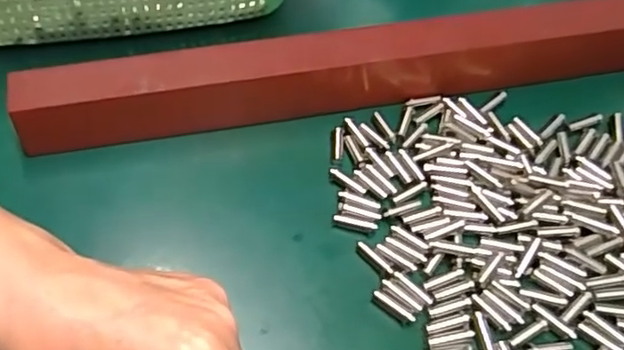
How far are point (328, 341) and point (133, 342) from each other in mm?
106

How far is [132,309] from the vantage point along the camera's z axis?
0.659ft

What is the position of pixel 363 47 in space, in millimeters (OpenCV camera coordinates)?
(25, -66, 327)

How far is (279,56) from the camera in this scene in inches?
12.58

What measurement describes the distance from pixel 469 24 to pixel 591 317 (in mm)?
158

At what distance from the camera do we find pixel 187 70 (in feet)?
1.00

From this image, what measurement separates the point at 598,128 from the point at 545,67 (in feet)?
0.15

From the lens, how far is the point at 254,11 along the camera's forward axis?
1.222ft

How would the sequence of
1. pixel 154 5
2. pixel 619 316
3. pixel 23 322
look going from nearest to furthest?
pixel 23 322, pixel 619 316, pixel 154 5

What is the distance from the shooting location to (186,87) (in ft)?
0.99

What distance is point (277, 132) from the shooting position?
340 mm

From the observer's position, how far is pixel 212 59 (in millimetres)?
311

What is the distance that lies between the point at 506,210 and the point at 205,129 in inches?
6.30

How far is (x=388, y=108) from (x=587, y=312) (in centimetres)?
14.5

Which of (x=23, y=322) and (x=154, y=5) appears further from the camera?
(x=154, y=5)

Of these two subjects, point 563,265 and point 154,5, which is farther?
point 154,5

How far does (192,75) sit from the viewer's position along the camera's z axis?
305mm

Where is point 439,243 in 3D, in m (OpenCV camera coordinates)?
(0.058, 0.033, 0.299)

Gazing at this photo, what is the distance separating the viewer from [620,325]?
0.957 feet

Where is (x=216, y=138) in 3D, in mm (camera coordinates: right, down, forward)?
(-53, -20, 333)

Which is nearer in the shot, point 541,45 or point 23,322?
point 23,322

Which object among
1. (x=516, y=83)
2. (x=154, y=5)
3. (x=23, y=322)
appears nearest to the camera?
(x=23, y=322)

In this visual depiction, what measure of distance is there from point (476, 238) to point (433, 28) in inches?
4.45
